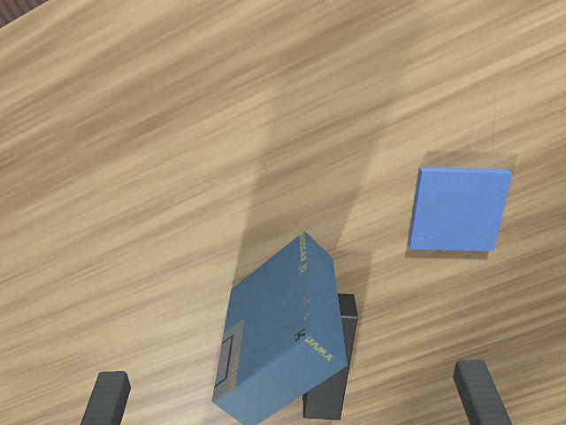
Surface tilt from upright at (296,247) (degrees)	0 degrees
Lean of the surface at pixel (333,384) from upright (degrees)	90 degrees
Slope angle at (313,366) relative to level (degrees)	0 degrees
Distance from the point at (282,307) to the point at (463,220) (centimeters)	10.8 cm
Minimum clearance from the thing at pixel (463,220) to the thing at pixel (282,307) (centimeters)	4.2 cm
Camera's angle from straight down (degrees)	27 degrees
